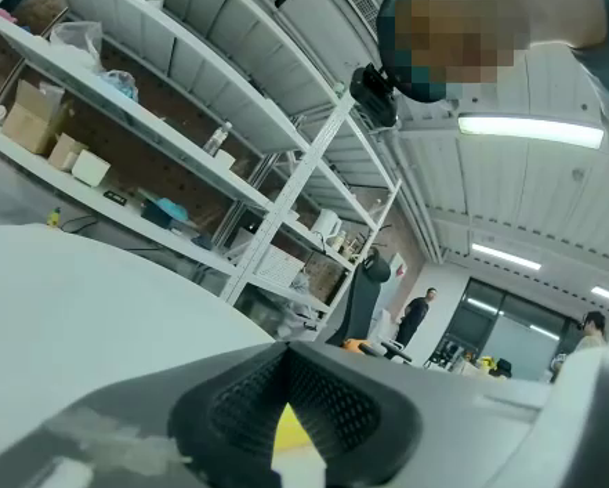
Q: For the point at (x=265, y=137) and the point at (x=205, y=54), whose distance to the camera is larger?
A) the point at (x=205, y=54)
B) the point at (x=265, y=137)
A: B) the point at (x=265, y=137)
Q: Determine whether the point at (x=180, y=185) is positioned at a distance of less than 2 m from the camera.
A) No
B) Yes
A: B) Yes
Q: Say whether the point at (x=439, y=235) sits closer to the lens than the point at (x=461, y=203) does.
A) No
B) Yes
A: A) No
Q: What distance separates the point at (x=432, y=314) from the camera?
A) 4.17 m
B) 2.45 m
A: A) 4.17 m
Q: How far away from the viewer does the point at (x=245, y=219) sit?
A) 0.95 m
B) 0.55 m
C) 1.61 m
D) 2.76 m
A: C) 1.61 m
